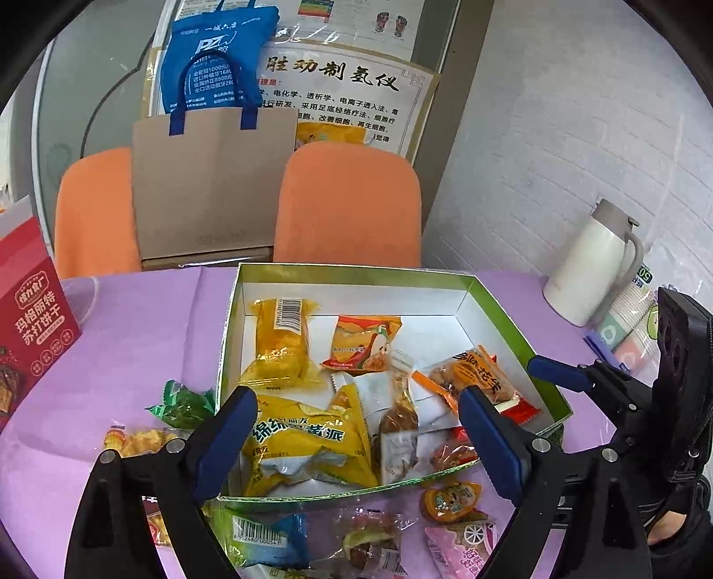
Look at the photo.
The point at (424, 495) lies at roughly 17.2cm from the camera.
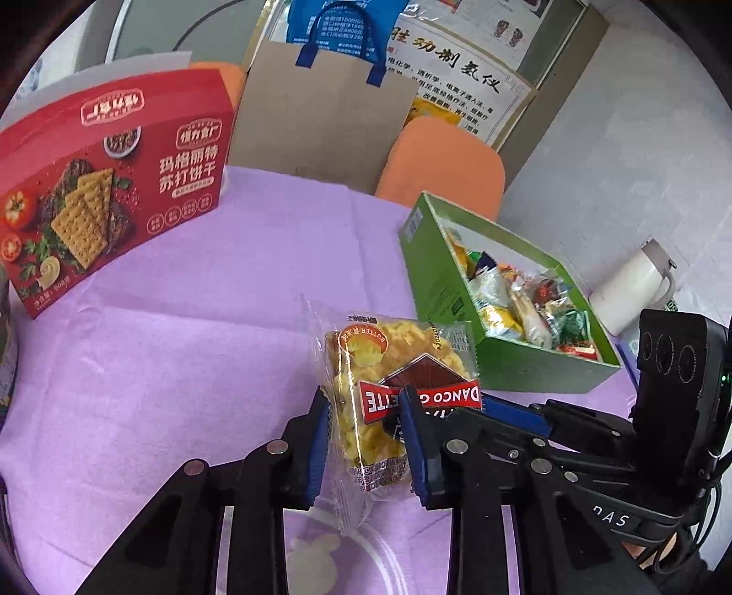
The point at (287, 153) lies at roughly 59.7cm from the camera.
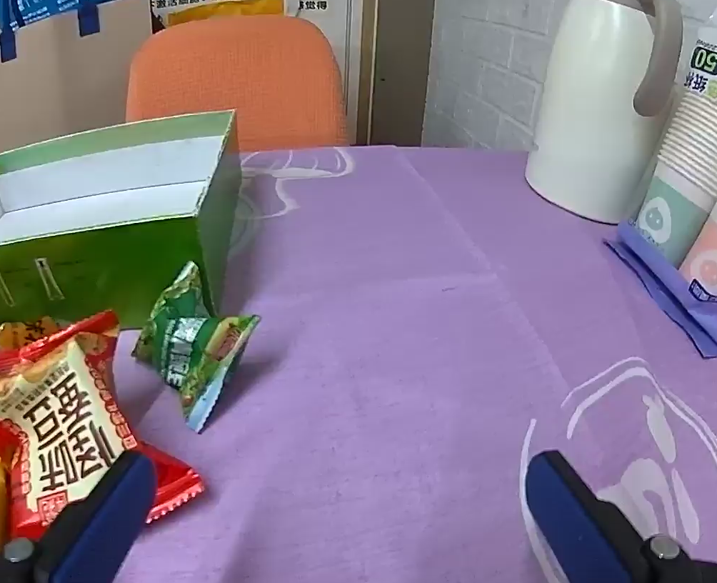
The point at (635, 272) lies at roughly 30.7cm from the camera.
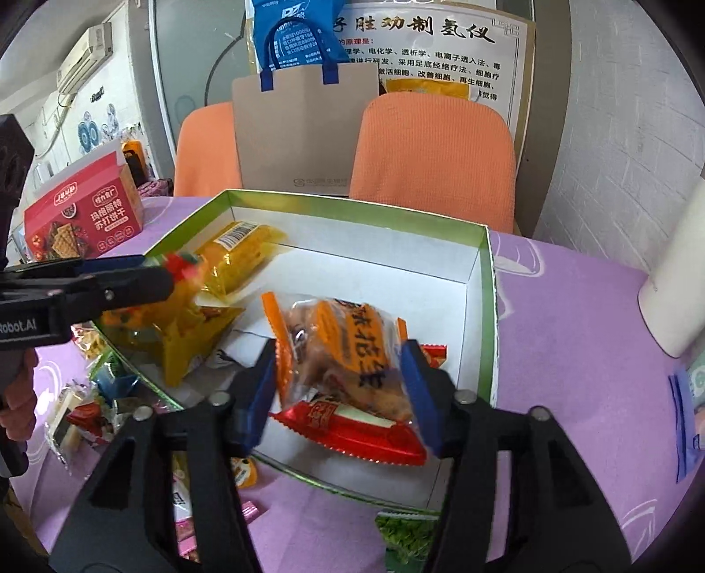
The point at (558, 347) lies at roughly 18.1cm from the camera.
